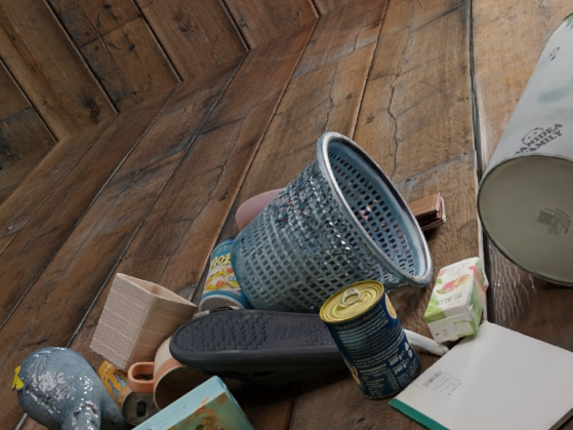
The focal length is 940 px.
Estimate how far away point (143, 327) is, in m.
1.21
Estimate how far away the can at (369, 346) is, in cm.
103.3
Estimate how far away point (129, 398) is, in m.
1.24
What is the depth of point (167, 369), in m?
1.15
